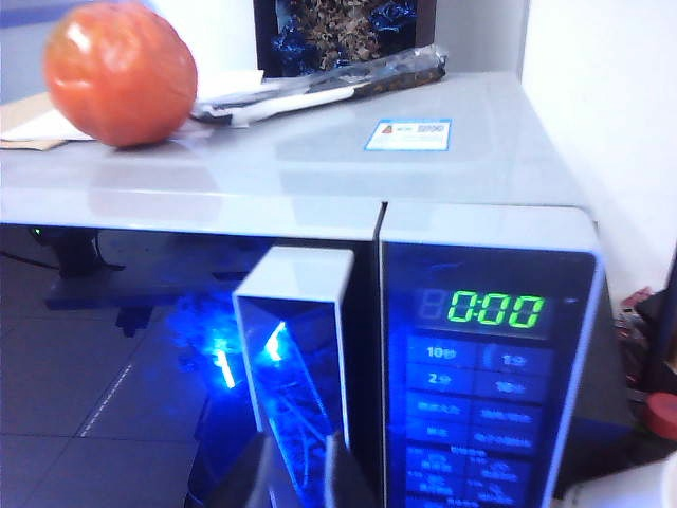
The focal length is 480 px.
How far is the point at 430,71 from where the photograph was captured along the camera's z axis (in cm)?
41.1

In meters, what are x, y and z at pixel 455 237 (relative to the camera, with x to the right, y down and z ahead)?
(0.042, -0.006, 0.180)

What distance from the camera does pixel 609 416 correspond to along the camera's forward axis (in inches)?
12.63

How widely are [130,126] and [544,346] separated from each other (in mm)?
228

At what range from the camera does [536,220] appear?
0.19m

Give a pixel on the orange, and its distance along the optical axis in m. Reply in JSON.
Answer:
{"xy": [120, 72], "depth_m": 0.242}

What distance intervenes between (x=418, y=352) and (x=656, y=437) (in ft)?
0.75

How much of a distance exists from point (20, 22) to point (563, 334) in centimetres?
72.1

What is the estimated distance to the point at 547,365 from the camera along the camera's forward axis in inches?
7.49

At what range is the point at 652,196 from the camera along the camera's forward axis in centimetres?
52.5

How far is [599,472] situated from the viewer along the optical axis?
1.074 ft

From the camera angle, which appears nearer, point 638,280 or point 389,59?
point 389,59

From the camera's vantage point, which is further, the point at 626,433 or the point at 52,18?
the point at 52,18

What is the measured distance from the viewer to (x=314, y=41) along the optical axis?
0.61 m

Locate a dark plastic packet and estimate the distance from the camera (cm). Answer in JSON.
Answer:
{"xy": [318, 86], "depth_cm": 37.4}

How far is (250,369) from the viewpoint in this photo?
0.585 ft

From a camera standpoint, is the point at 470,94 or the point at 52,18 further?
the point at 52,18

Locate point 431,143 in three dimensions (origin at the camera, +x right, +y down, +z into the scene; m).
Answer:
(0.050, -0.063, 0.277)

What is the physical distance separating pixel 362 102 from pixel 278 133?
0.315 feet
